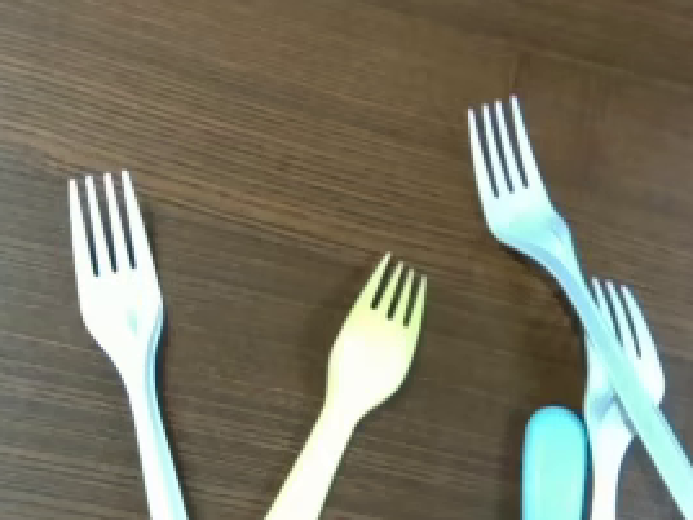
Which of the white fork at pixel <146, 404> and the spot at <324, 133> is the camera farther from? the spot at <324, 133>
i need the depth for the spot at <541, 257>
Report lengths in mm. ~309 millimeters
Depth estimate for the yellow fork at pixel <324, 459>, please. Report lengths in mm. ~272 millimeters
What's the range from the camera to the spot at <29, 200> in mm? ~271 millimeters
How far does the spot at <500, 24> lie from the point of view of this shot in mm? ~337 millimeters
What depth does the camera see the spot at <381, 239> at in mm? ~301 millimeters
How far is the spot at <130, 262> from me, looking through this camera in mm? ~272 millimeters
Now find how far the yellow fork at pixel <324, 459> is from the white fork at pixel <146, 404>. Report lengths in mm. ~60 millimeters
